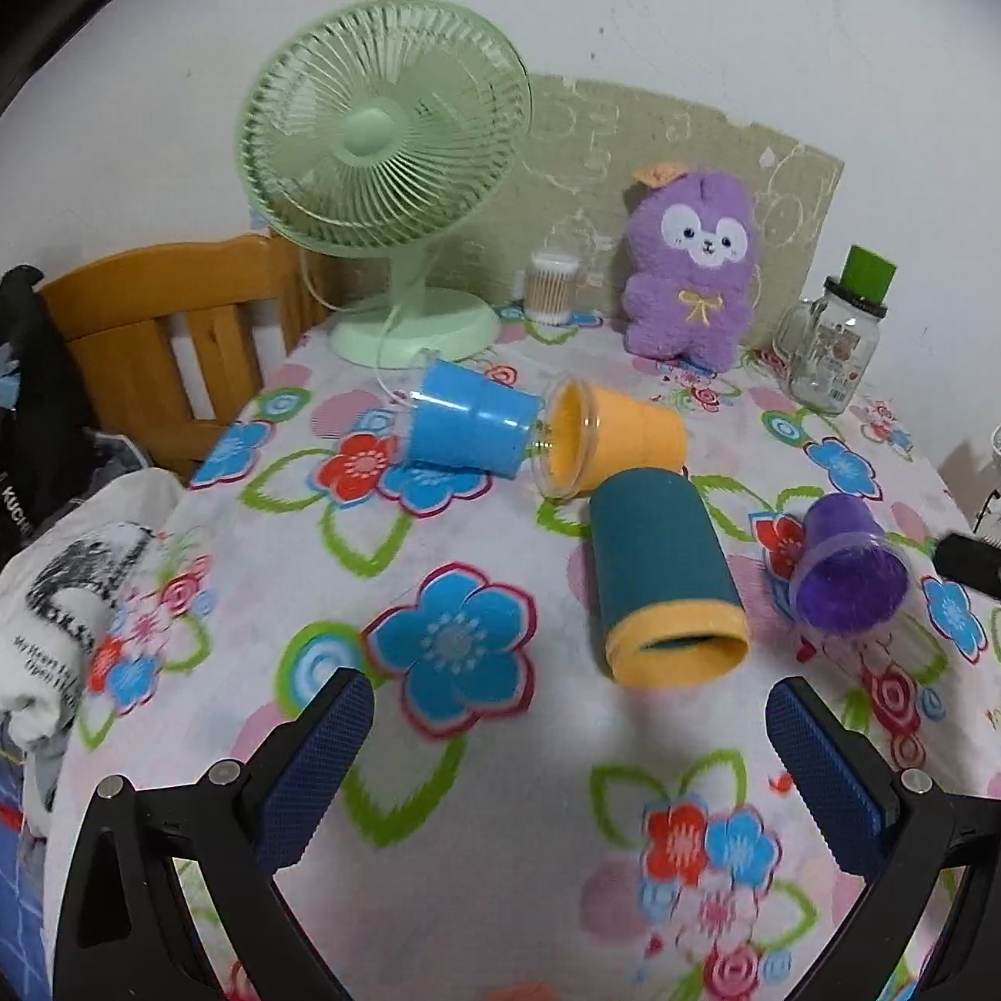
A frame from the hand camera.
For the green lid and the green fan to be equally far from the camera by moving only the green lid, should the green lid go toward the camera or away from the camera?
toward the camera
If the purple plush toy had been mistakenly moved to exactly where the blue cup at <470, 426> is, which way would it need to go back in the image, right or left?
right
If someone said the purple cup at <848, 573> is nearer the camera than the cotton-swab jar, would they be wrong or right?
right
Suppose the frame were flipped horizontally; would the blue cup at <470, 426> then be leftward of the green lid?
no
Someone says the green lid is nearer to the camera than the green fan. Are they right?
no
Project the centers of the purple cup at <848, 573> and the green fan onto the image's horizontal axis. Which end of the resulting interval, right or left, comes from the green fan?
left
